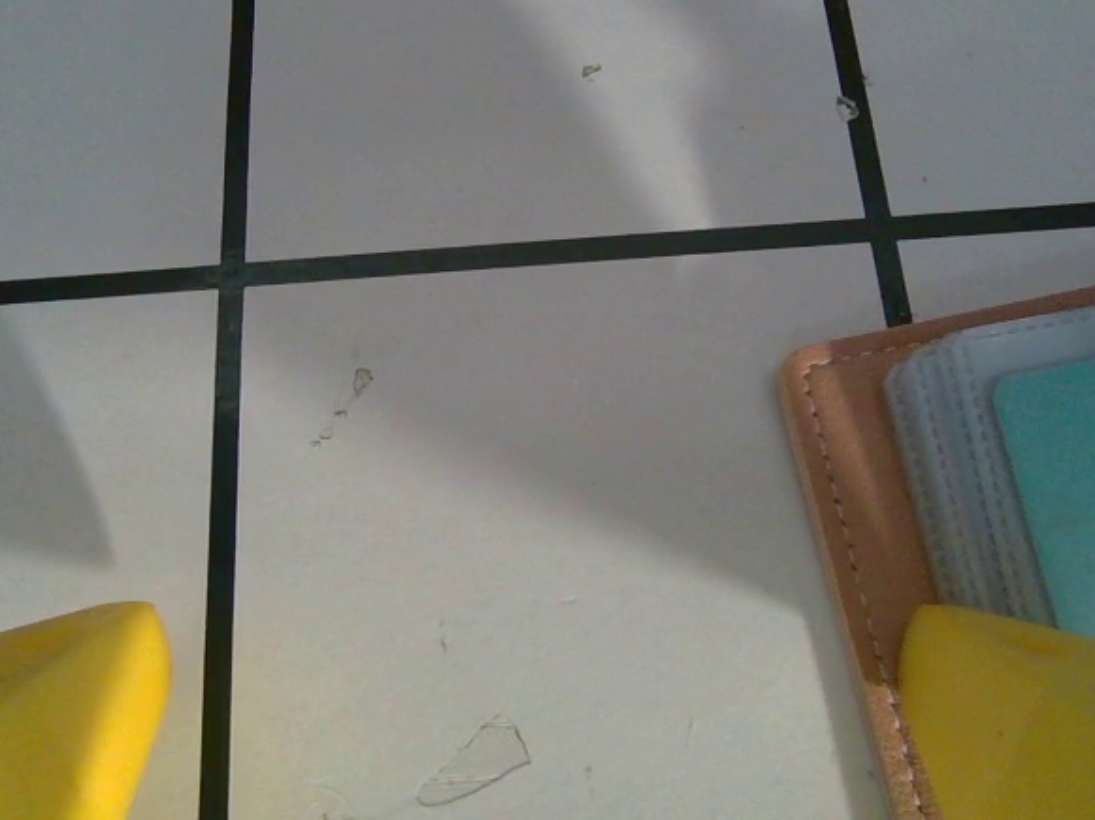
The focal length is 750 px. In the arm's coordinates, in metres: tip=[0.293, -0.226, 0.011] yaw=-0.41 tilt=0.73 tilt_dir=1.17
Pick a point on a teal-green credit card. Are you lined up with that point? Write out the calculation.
Teal-green credit card: at (1063, 415)
Spot straight below the gripper: (533, 638)
Error right in the image ≈ 0.068 m
Error up in the image ≈ 0.027 m
Image right, in the arm's axes = (cos(yaw), sin(yaw)) = (cos(-0.41), sin(-0.41)) = (0.917, -0.399)
Image up, in the arm's axes = (-sin(yaw), cos(yaw)) = (0.399, 0.917)
Move = error right * image right + error up * image up = 0.068 * (0.917, -0.399) + 0.027 * (0.399, 0.917) = (0.073, -0.002) m
Target = tip + move = (0.293, -0.226) + (0.073, -0.002) = (0.366, -0.228) m
Distance to move = sqrt(0.073^2 + (-0.002)^2) = 0.073 m
Lined up (within 0.02 m)? 0.073 >= 0.02, so no
